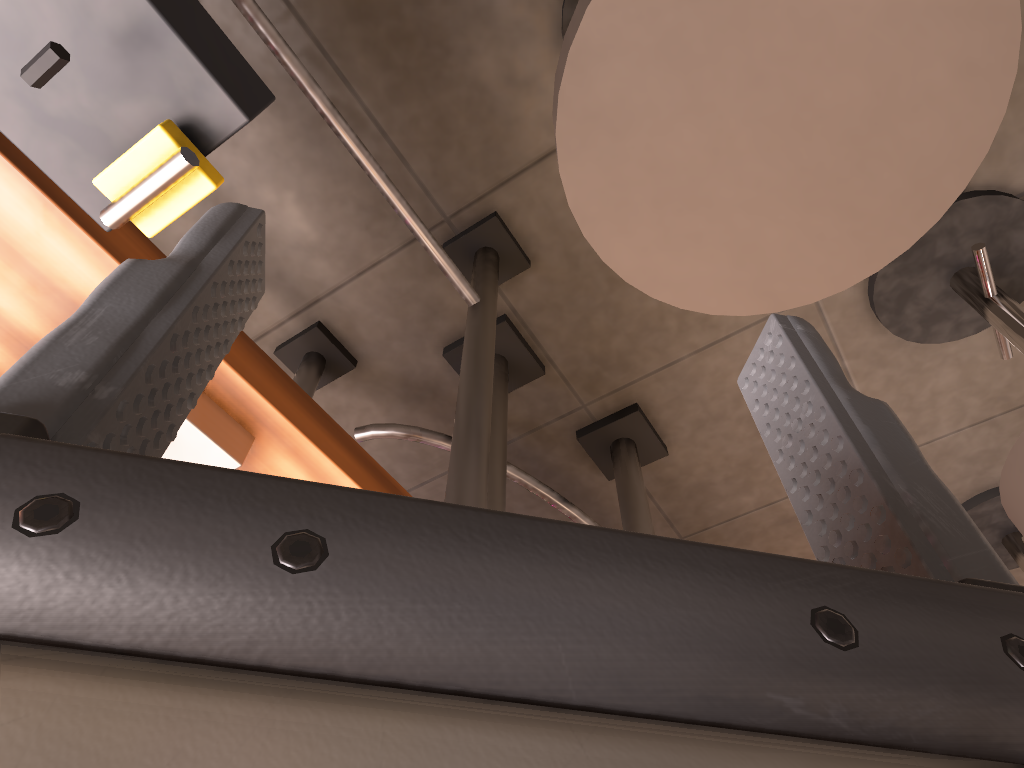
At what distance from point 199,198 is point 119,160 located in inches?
1.66

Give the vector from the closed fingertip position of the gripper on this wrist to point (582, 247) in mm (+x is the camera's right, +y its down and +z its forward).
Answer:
(153, -281, 1332)

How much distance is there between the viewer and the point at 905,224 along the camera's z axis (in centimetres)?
73.2

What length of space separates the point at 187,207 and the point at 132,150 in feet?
0.12

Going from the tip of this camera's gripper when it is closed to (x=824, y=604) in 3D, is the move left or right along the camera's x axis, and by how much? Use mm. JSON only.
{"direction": "right", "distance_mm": 29}

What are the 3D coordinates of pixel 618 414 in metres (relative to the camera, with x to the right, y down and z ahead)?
(0.273, 0.078, 1.739)

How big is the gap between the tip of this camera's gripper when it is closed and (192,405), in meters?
0.07

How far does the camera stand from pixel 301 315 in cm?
159.1

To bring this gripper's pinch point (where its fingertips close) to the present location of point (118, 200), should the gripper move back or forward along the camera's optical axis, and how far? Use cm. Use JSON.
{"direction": "forward", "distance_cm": 21.0}

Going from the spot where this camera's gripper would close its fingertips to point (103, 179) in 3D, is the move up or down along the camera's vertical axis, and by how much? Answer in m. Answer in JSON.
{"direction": "up", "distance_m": 0.091}

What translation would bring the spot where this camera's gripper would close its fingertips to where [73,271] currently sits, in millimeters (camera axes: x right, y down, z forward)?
(-308, -60, 322)

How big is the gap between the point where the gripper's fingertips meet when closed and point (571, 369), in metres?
1.53

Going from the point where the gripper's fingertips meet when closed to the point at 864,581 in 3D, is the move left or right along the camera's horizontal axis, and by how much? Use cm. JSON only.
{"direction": "right", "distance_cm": 3.5}

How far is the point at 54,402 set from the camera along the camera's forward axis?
8.3cm

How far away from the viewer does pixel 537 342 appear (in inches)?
64.17

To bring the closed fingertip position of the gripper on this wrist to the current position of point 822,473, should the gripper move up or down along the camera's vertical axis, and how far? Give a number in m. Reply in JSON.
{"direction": "down", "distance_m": 0.035}

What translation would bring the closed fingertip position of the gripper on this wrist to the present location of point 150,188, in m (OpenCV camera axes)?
(-0.191, -0.084, 0.203)

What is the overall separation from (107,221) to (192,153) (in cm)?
6.2

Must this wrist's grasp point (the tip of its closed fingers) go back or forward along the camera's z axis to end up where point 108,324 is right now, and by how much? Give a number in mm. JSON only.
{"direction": "back", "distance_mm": 54}

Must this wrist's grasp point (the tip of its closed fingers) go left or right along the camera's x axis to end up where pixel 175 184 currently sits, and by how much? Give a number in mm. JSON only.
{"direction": "left", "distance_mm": 180}
